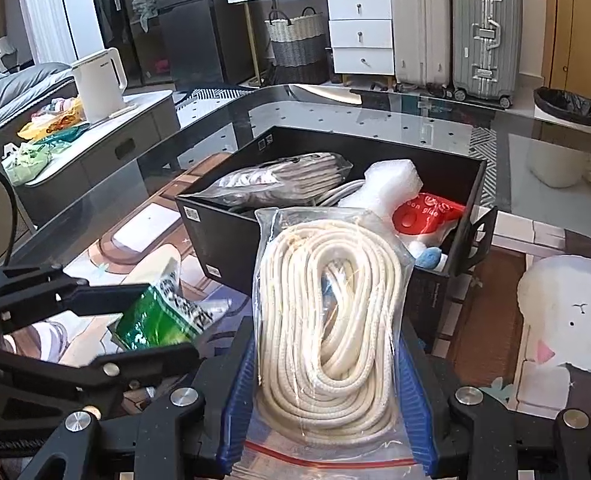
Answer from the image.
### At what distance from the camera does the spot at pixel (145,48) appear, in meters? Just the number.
2.406

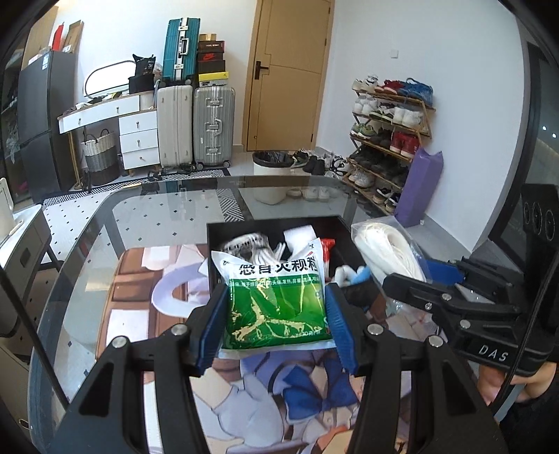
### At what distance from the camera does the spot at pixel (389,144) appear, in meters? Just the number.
1.351

